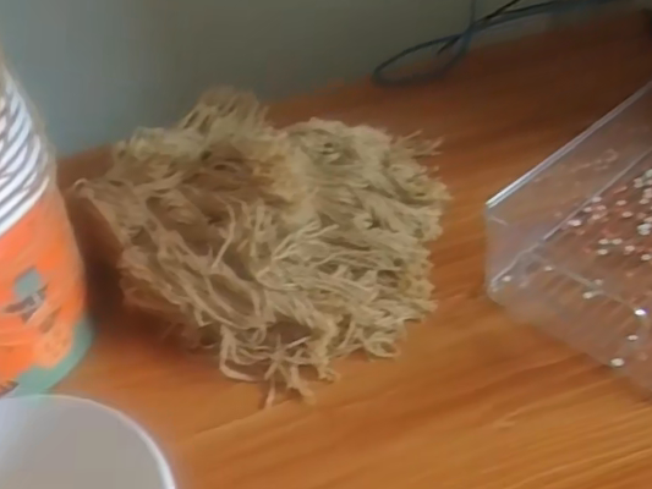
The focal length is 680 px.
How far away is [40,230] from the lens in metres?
0.429

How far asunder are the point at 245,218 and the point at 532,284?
0.661 feet

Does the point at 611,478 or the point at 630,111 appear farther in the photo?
the point at 630,111

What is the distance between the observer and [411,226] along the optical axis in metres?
0.506

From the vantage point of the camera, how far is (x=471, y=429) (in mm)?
398

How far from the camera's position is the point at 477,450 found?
15.23 inches

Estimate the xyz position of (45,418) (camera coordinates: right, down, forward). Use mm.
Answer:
(-121, 75, 295)

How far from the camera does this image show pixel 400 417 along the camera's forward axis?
0.415 meters

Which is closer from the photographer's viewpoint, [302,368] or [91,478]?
[91,478]

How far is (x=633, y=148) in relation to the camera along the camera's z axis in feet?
1.902

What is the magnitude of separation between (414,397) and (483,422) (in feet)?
0.150

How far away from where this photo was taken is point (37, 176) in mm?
417

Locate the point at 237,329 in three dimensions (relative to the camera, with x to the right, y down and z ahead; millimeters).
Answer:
(-58, 56, 450)

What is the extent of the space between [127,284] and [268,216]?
0.350ft

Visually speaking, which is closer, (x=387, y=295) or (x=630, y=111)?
(x=387, y=295)

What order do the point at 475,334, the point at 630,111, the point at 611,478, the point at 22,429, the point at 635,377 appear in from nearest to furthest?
1. the point at 22,429
2. the point at 611,478
3. the point at 635,377
4. the point at 475,334
5. the point at 630,111

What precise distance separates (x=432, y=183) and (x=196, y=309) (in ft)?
0.648

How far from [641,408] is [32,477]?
1.058ft

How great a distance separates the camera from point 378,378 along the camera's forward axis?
44.2 cm

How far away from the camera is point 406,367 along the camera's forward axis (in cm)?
44.4

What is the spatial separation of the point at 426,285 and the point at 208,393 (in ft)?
0.533

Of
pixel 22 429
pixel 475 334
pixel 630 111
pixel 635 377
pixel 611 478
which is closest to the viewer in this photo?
pixel 22 429

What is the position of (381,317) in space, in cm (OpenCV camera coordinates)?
(3.7, 4.9, 45.8)
